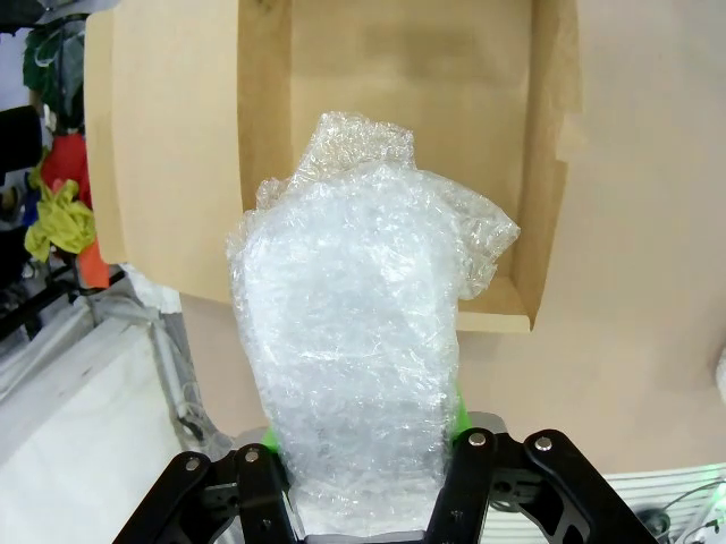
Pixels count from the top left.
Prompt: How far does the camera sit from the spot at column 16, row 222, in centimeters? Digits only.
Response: 136.2

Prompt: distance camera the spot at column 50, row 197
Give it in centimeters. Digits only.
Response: 109.9

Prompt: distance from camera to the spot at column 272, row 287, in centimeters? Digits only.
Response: 9.3

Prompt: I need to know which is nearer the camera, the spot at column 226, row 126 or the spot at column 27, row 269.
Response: spot at column 226, row 126

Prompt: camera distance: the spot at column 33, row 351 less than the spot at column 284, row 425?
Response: no

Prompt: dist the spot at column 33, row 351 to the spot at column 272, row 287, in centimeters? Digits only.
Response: 171.7

